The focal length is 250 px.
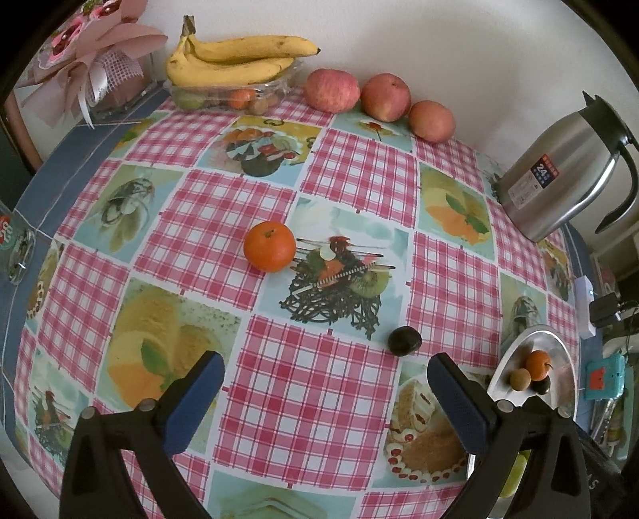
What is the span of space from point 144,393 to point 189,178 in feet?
0.682

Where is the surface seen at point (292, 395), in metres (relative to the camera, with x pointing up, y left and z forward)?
(-0.083, 0.023, 0.163)

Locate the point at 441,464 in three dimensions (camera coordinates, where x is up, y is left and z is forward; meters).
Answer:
(-0.165, -0.105, 0.154)

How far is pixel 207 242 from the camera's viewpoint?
19.2 centimetres

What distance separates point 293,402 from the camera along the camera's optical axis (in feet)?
0.528

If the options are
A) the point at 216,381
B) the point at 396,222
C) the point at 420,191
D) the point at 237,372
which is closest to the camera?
the point at 216,381

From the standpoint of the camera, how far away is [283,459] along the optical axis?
0.467 ft

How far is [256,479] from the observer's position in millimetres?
132

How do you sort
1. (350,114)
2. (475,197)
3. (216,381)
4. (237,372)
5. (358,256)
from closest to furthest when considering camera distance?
(216,381), (237,372), (358,256), (475,197), (350,114)

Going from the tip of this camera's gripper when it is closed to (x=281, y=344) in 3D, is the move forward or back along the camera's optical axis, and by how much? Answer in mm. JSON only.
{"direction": "forward", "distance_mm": 44}

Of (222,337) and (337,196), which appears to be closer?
(222,337)

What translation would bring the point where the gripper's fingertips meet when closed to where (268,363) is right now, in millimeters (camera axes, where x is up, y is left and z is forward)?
(-26, 40, 37)

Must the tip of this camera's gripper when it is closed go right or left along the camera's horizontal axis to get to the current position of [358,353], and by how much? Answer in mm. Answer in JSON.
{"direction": "right", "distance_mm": 27}

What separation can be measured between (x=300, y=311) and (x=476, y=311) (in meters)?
0.174

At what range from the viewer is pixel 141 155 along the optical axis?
213 mm

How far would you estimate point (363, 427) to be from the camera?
161mm

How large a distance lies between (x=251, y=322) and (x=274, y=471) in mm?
117

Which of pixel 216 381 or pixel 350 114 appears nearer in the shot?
pixel 216 381

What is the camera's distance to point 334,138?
0.262 m

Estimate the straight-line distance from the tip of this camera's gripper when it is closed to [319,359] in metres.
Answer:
0.051

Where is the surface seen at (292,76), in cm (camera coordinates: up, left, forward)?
(27.4, 4.2, 24.2)

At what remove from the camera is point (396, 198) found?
0.790 ft

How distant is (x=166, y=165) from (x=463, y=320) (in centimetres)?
35.5

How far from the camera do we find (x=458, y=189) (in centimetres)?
27.1

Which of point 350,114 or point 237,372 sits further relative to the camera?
point 350,114

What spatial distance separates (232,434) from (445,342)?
0.630 ft

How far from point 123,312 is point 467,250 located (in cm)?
34.6
